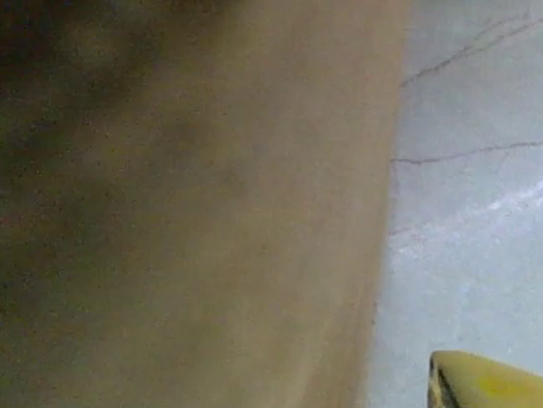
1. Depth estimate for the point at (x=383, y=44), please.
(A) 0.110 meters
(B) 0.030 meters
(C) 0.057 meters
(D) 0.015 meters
(A) 0.110 meters
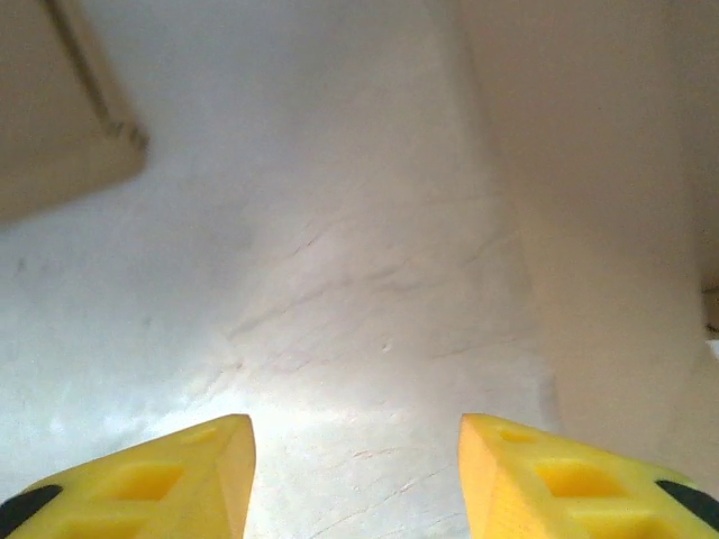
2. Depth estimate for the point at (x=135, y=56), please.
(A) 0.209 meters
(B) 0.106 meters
(A) 0.209 meters
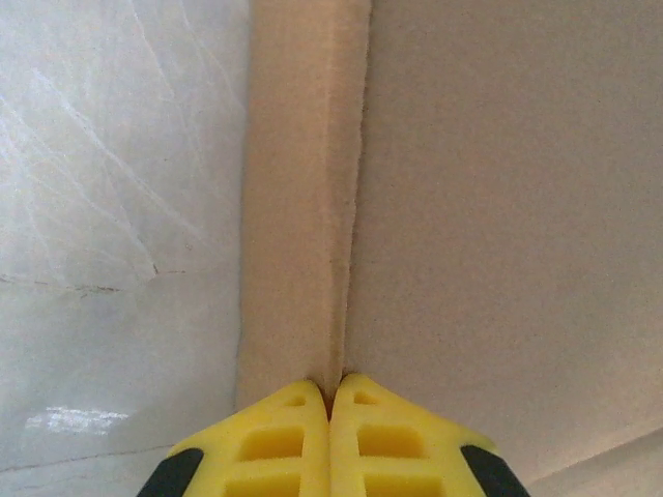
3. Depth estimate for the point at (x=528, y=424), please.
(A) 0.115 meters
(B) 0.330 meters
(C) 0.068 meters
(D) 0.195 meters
(D) 0.195 meters
